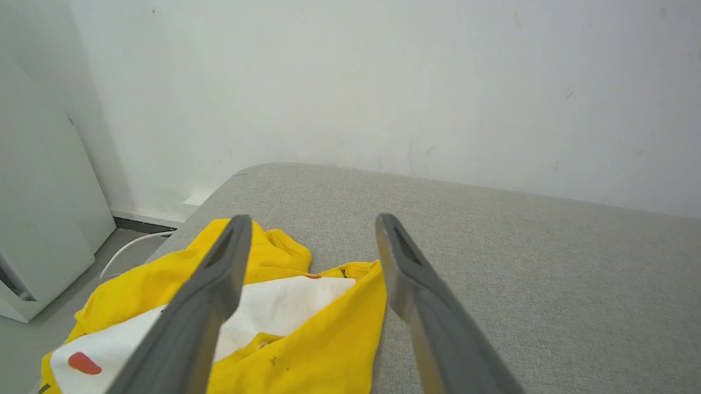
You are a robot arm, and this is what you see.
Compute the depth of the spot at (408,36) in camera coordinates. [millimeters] about 520 mm
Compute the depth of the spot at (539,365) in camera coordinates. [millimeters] about 239 mm
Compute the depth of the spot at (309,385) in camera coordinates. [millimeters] about 187 mm
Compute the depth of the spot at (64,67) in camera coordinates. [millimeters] about 638 mm
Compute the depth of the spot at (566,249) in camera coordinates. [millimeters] about 352 mm
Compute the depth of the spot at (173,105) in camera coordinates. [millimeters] about 658 mm
